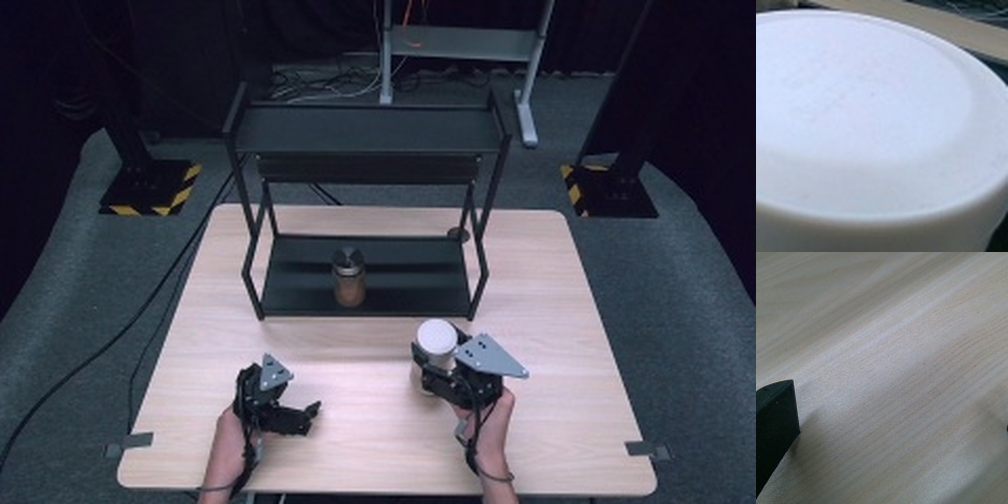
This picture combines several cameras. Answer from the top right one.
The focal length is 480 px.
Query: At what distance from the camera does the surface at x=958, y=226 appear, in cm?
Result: The surface at x=958, y=226 appears at a camera distance of 6.0 centimetres.
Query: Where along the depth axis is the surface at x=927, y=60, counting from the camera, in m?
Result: Looking through the camera, the surface at x=927, y=60 is about 0.081 metres away.
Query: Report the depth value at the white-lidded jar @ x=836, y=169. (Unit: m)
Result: The distance from the camera to the white-lidded jar @ x=836, y=169 is 0.058 metres.
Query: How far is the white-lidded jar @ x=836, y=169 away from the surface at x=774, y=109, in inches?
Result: The actual distance between the white-lidded jar @ x=836, y=169 and the surface at x=774, y=109 is close to 0.5 inches.
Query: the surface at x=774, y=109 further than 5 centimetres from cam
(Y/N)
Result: Y
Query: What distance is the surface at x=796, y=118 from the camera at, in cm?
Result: Looking through the camera, the surface at x=796, y=118 is about 6.4 centimetres away.
